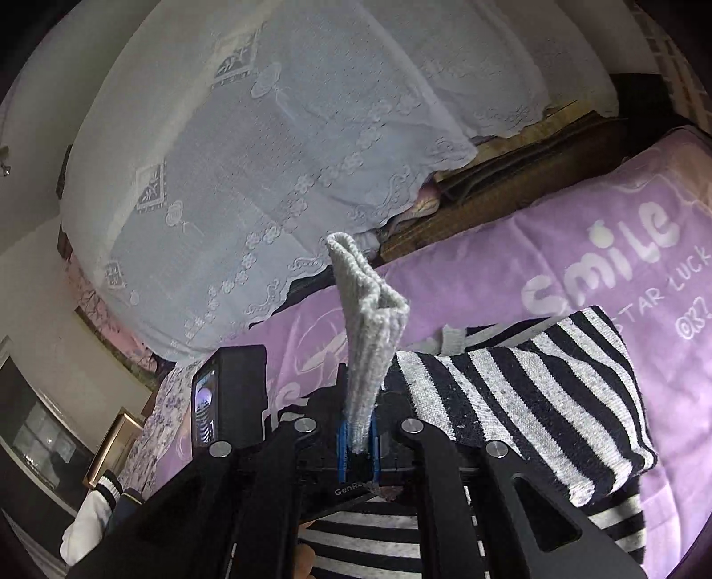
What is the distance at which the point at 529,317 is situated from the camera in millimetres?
255

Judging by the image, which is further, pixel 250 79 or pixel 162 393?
pixel 162 393

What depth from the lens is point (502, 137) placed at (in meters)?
0.40

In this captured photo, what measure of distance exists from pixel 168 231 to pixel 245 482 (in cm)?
83.4

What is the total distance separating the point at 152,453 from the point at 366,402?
94.7 centimetres

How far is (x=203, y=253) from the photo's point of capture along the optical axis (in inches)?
27.06

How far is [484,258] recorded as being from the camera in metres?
0.33

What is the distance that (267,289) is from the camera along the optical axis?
29.06 inches

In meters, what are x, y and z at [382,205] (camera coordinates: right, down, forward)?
(0.051, -0.197, 0.534)

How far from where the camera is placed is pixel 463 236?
0.45 meters

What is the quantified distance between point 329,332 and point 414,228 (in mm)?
291

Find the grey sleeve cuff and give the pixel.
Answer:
(370, 321)

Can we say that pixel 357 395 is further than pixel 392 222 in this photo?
No

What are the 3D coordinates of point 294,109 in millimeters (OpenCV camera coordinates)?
(-128, -394, 448)

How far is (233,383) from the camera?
0.13 m

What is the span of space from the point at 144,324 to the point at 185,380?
0.29 metres

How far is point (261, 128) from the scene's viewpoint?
0.48 metres
